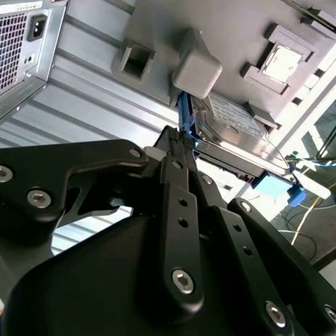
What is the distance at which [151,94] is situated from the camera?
35.5 cm

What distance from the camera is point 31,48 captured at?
0.949 ft

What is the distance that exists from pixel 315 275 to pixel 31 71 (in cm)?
33.6

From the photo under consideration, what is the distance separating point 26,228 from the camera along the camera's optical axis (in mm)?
67

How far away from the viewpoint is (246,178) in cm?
24.0

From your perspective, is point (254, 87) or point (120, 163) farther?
point (254, 87)

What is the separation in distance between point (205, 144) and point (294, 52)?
179mm

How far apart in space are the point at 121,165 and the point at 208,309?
5.7cm

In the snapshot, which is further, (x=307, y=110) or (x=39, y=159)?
(x=307, y=110)

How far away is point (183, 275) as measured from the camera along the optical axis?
6.6 centimetres

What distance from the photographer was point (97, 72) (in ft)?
1.122

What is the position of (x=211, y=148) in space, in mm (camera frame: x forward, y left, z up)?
(223, -35, 16)

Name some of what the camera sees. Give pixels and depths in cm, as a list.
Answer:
- disk (237, 130): 26.2 cm
- white label (227, 110): 29.9 cm

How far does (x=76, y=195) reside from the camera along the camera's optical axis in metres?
0.095

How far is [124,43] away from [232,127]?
165 millimetres

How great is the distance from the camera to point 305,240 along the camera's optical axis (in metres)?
1.650

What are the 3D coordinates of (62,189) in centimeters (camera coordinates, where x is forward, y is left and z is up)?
(7.7, 3.0, -0.6)

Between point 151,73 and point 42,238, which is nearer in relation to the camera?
point 42,238
